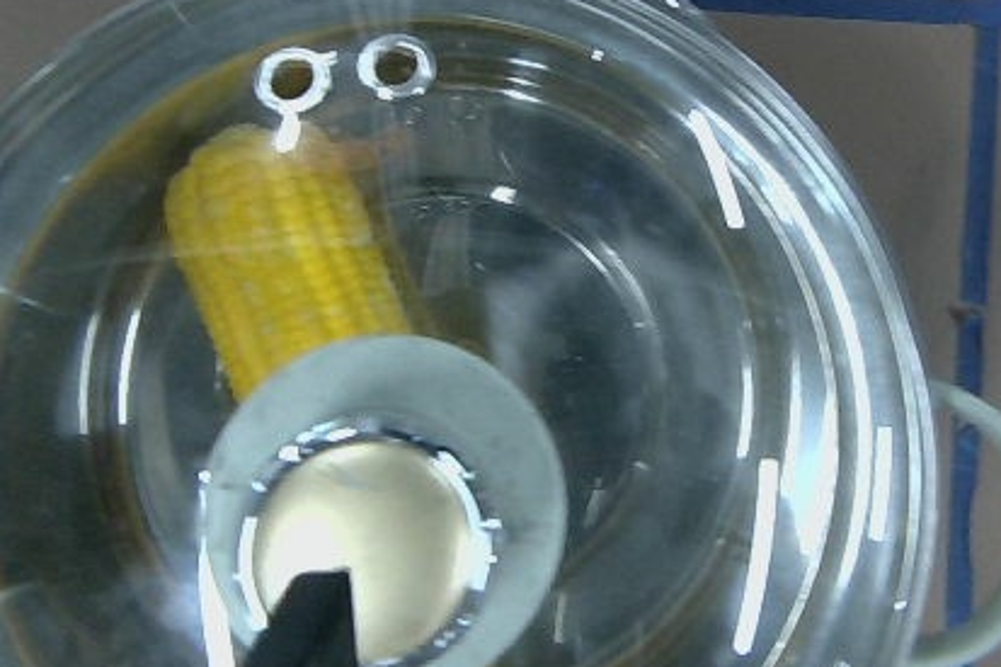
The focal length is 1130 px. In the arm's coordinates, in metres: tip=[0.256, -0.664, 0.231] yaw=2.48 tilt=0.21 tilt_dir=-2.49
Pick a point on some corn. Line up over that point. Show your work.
Corn: at (275, 246)
Going straight down, the gripper lands at: (614, 424)
Offset right in the image ≈ -0.090 m
Offset up in the image ≈ 0.054 m
Image right, in the arm's axes = (cos(yaw), sin(yaw)) = (cos(2.48), sin(2.48)) = (-0.789, 0.614)
Image up, in the arm's axes = (-sin(yaw), cos(yaw)) = (-0.614, -0.789)
Move = offset right × image right + offset up × image up = -0.090 × (-0.789, 0.614) + 0.054 × (-0.614, -0.789) = (0.038, -0.098) m
New position = tip + move = (0.256, -0.664) + (0.038, -0.098) = (0.294, -0.762) m
Length of the move = √(0.038² + (-0.098)²) = 0.105 m
Lined up before the move (within 0.02 m)? 0.105 ≥ 0.02, so no
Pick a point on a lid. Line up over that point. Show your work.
Lid: at (415, 263)
Going straight down, the gripper lands at: (614, 424)
Offset right in the image ≈ -0.061 m
Offset up in the image ≈ 0.051 m
Image right, in the arm's axes = (cos(yaw), sin(yaw)) = (cos(2.48), sin(2.48)) = (-0.789, 0.614)
Image up, in the arm's axes = (-sin(yaw), cos(yaw)) = (-0.614, -0.789)
Move = offset right × image right + offset up × image up = -0.061 × (-0.789, 0.614) + 0.051 × (-0.614, -0.789) = (0.017, -0.078) m
New position = tip + move = (0.256, -0.664) + (0.017, -0.078) = (0.273, -0.742) m
Length of the move = √(0.017² + (-0.078)²) = 0.080 m
Lined up before the move (within 0.02 m)? 0.080 ≥ 0.02, so no
